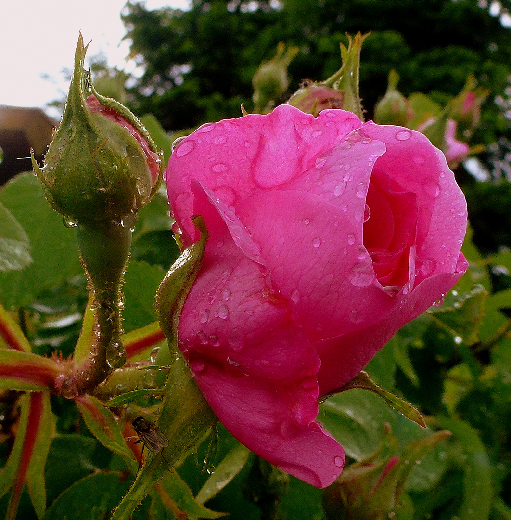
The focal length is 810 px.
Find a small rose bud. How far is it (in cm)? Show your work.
Position in the image: (98, 157)
Endpoints: (79, 37), (109, 221)
Apparent size = sqrt((109 - 79)**2 + (221 - 37)**2) = 186 px
Actual size ~ 2.4 cm
Depth = focal length * actual size / apparent size = 810 * 2.4 / 186 = 10.5 cm
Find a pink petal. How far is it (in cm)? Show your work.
Position in the image: (253, 358)
Endpoints: (195, 184), (316, 486)
Apparent size = sqrt((316 - 195)**2 + (486 - 184)**2) = 325 px
Actual size ~ 3.8 cm
Depth = focal length * actual size / apparent size = 810 * 3.8 / 325 = 9.5 cm
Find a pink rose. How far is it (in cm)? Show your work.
Position in the image: (305, 266)
Endpoints: (253, 450), (350, 112)
Apparent size = sqrt((350 - 253)**2 + (450 - 112)**2) = 352 px
Actual size ~ 4.2 cm
Depth = focal length * actual size / apparent size = 810 * 4.2 / 352 = 9.7 cm
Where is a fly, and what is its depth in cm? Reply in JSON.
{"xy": [149, 435], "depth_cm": 9.8}
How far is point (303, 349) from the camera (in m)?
0.092
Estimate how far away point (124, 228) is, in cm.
11.1
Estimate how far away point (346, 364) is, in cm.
9.6
